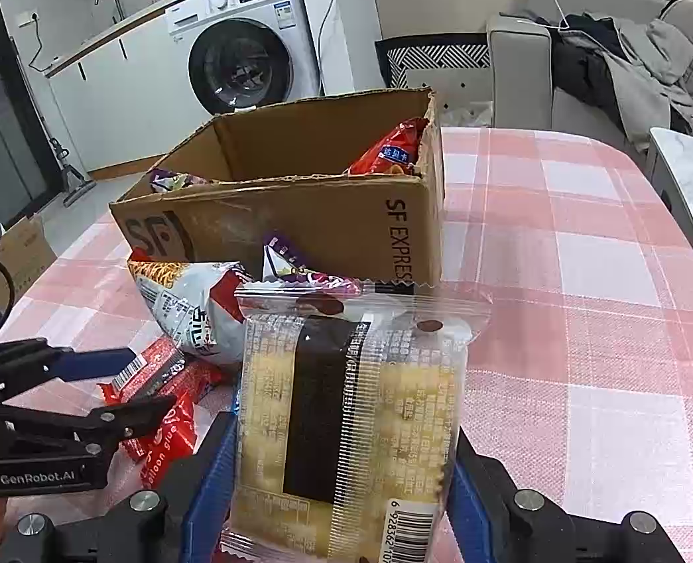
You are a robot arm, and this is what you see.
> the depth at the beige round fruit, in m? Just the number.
beige round fruit not found
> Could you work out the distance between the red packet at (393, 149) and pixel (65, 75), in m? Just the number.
3.50
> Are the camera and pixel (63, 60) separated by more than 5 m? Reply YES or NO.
NO
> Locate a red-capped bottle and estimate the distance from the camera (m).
not in the image
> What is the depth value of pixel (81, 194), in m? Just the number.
2.88
